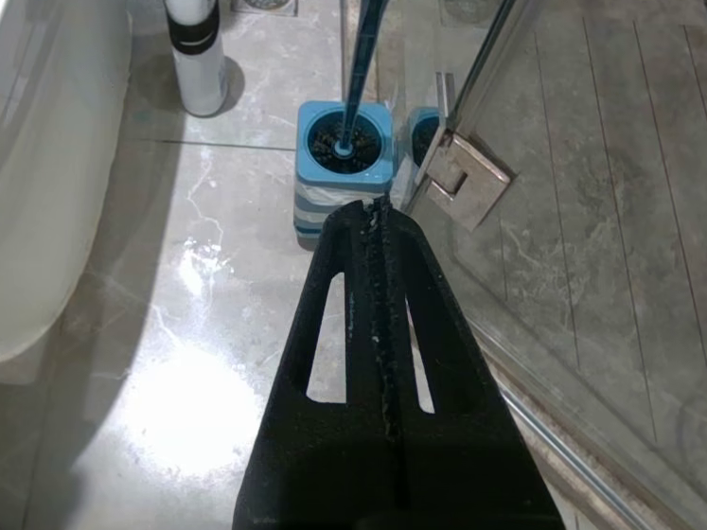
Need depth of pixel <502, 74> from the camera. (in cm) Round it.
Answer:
Close to 39 centimetres.
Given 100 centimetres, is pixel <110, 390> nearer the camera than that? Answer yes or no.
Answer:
Yes.
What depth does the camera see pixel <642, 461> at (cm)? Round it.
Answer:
69 centimetres.
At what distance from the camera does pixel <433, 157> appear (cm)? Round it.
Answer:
Close to 50 centimetres.
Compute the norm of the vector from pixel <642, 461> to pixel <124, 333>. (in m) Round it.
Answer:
roughly 0.60 metres
